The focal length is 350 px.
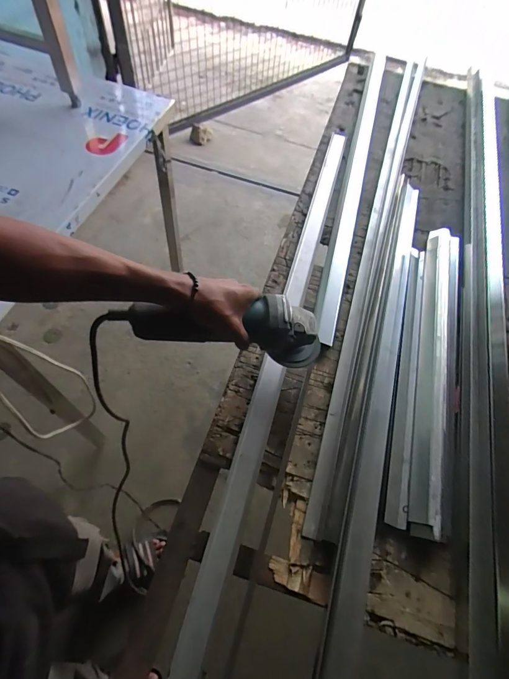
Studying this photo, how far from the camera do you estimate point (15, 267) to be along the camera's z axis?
345 millimetres

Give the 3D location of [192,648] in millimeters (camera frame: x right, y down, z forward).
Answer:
(-73, 364, 418)

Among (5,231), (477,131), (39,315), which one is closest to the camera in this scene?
(5,231)

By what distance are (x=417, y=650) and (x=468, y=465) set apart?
0.264 meters

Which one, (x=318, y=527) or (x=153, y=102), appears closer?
(x=318, y=527)

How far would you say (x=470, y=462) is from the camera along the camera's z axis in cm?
57.1

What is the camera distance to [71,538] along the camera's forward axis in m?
0.482

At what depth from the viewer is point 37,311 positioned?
1.515 m

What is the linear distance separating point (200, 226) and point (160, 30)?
122.3 centimetres

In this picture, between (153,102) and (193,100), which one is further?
(193,100)

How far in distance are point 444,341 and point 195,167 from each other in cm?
193.8

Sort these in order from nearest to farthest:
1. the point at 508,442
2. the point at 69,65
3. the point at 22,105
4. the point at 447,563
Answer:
the point at 447,563, the point at 508,442, the point at 69,65, the point at 22,105

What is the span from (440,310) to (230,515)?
1.669 feet

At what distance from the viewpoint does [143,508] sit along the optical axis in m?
1.160

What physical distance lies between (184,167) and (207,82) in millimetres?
606

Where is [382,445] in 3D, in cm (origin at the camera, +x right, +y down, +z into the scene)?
(20.0, 16.7, 55.4)

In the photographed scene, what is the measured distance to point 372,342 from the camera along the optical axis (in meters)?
0.642

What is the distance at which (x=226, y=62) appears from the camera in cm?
231.6

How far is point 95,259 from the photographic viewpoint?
0.375 m

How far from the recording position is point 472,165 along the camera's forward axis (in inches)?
37.87

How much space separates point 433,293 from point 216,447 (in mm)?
505

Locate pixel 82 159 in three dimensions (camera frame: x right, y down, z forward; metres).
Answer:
(-0.472, -0.492, 0.971)

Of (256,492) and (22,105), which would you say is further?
(22,105)
